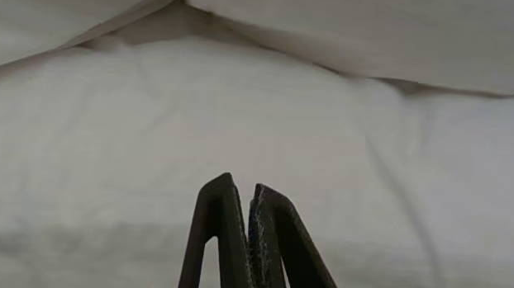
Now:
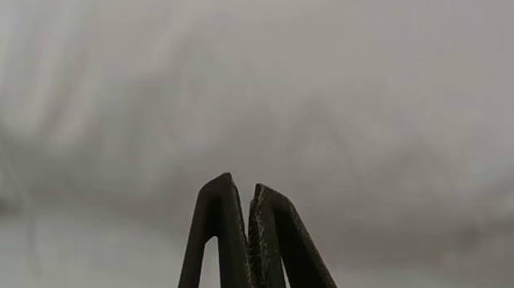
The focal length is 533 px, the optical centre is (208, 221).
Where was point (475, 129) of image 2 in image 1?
out of view
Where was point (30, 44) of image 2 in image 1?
out of view
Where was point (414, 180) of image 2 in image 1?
out of view
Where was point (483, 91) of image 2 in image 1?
out of view
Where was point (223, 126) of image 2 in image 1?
out of view
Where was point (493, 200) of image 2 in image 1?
out of view
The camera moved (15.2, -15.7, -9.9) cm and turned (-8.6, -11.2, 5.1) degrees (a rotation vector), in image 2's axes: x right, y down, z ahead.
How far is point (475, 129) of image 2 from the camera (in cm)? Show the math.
In image 1: out of view, so can't triangulate
Estimated depth ≈ 20.8 cm
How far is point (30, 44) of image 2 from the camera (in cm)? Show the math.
In image 1: out of view, so can't triangulate
Estimated depth ≈ 24.5 cm
